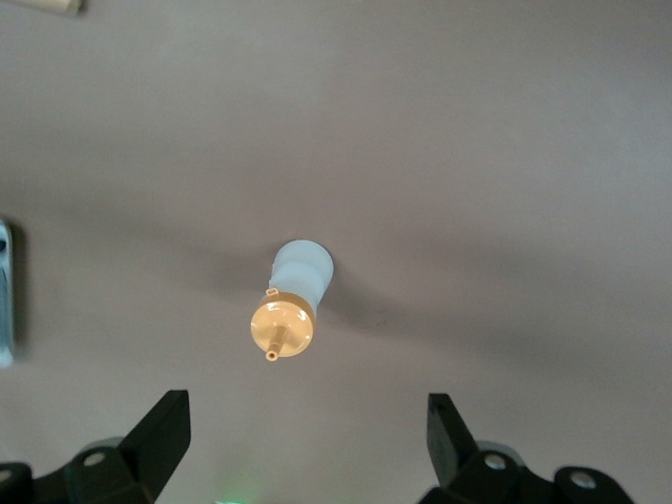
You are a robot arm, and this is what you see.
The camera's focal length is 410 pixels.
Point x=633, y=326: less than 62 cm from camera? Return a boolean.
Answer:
true
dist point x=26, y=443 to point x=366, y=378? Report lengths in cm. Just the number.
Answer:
52.7
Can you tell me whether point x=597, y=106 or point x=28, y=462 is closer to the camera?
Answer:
point x=597, y=106
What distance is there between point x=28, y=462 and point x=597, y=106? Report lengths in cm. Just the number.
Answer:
90.1
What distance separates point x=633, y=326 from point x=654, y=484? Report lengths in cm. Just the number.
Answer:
24.8
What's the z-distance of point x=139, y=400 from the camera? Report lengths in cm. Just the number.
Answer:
56.9
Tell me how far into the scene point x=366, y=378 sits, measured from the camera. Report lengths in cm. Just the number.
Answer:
53.2
